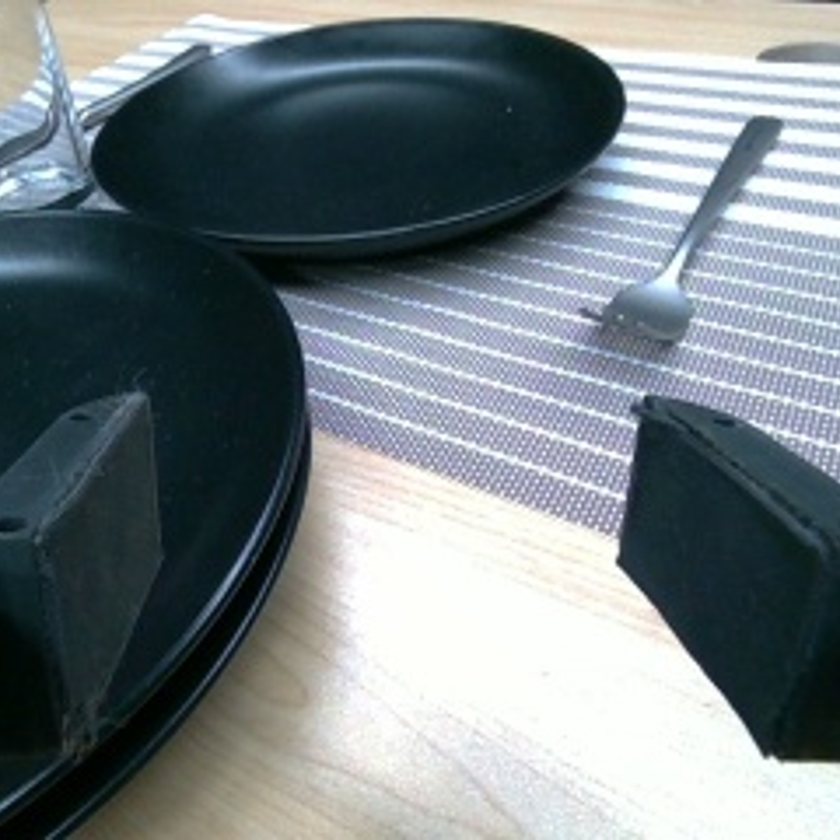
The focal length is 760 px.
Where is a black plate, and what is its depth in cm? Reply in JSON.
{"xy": [358, 138], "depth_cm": 32.8}
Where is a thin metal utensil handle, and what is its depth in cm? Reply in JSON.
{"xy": [754, 145], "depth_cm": 29.2}
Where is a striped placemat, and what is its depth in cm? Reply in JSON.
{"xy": [470, 379], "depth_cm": 22.1}
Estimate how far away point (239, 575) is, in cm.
13.8
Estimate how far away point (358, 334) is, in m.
0.242
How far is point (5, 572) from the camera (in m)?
0.068
